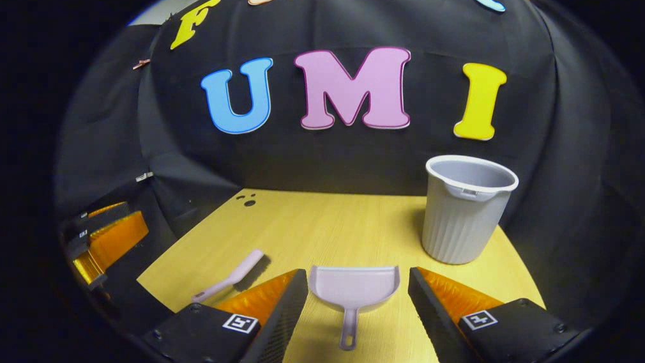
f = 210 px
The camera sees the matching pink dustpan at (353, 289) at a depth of 37.2 cm.
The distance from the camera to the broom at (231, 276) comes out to 37.2 cm.
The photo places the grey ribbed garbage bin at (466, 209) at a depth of 31.4 cm.
